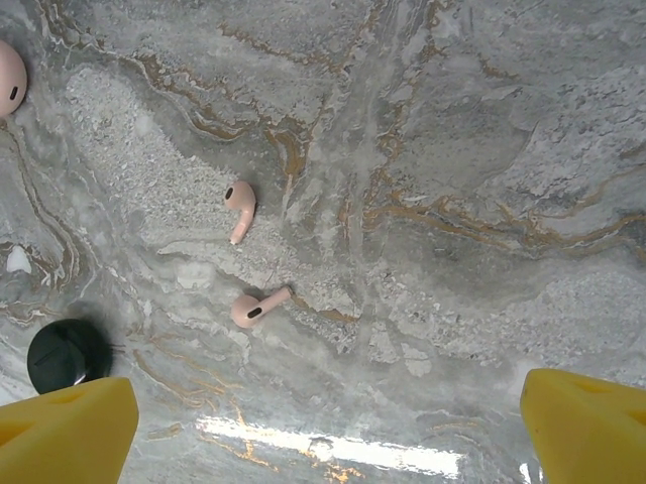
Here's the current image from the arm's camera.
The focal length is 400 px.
shallower of the black case @ (64, 355) and the spot at (580, 413): the spot at (580, 413)
depth to the spot at (542, 197): 6.6 inches
camera-to-spot at (272, 269) distance: 8.0 inches
the spot at (513, 84) depth from viewpoint: 6.7 inches
